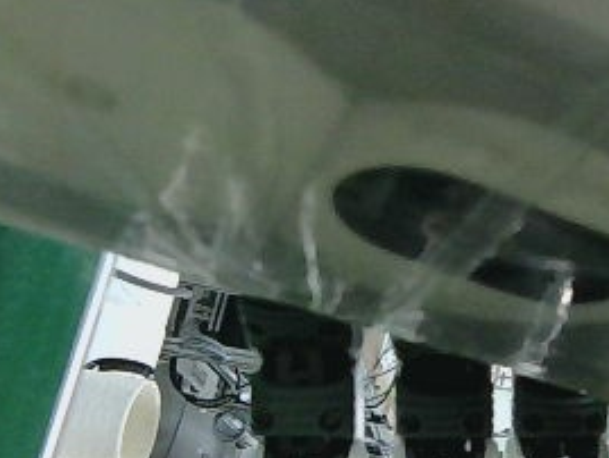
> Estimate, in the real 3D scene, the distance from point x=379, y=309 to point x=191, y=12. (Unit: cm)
I get 5.9 cm.
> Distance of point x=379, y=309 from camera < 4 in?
no
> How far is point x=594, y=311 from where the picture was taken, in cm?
Around 13.8 cm.
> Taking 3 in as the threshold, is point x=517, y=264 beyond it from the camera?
yes
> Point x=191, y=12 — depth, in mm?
Maybe 104 mm.
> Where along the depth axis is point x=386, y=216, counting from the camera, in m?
Roughly 0.127 m from the viewpoint.
